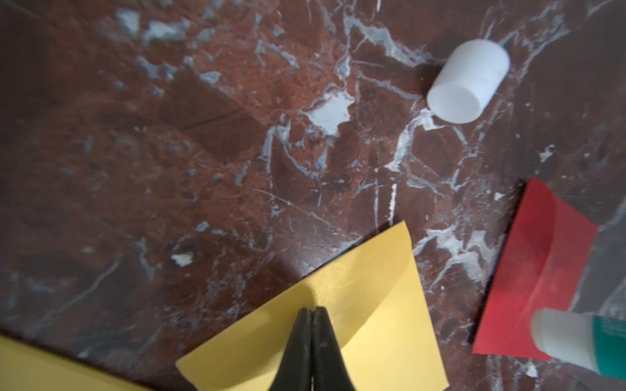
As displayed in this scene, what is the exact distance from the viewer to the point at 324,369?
6.3cm

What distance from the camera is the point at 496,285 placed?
0.139 metres

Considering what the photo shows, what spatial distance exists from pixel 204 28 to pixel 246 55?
0.049 feet

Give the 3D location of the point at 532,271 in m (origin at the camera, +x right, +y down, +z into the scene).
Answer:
(0.148, 0.048, 0.147)

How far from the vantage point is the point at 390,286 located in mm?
112

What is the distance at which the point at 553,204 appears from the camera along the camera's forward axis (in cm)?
14.1

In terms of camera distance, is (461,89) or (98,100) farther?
(461,89)

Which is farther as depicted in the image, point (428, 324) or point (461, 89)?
point (428, 324)

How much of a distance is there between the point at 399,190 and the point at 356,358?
0.265 feet

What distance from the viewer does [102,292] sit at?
7.3cm

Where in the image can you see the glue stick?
(575, 341)

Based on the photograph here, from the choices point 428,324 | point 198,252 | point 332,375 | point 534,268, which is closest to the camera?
point 332,375

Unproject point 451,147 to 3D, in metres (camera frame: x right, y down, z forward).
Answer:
(0.075, -0.024, 0.117)

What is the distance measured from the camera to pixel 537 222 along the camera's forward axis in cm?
14.1

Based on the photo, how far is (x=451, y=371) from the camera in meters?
0.140

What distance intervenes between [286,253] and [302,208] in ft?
0.063

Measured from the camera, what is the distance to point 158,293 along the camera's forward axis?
0.078m

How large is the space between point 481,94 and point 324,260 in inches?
3.60
